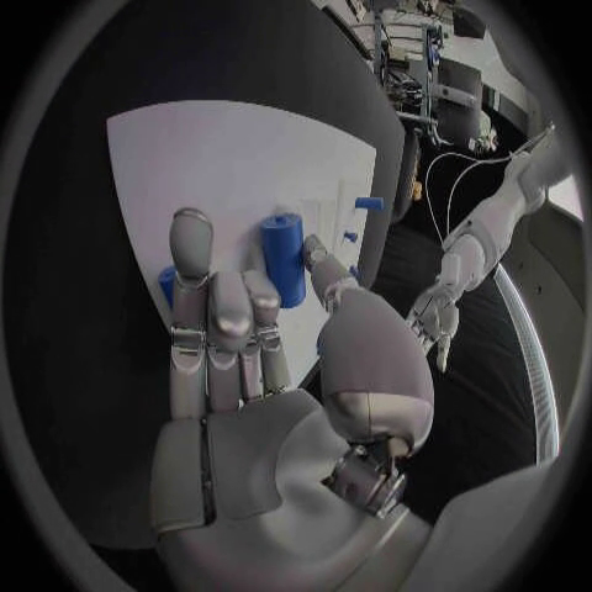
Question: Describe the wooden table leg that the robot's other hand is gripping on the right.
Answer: The robot's other hand on the right isn't gripping a table leg; it appears empty.

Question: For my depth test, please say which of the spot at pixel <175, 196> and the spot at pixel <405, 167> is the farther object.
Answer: spot at pixel <405, 167>

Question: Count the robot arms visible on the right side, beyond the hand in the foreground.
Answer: One

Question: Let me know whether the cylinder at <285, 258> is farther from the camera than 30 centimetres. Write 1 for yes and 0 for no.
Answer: 0

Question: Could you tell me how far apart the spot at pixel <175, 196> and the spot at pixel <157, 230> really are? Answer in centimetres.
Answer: 1.9

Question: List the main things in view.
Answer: Robot hand, another robot arm, white board, blue cylindrical objects, cables, equipment, black fabric

